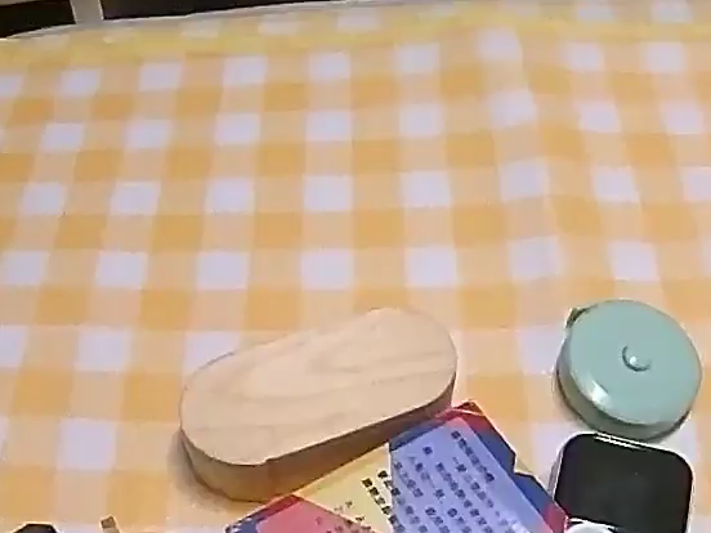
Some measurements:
Question: Cutting the print down the middle and keeping only the left piece, would you still have most of the mint round tape measure?
Answer: no

Question: Which half, top or bottom, does the black smartwatch occupy after the frame is given a three-quarter turn anticlockwise?
Answer: bottom

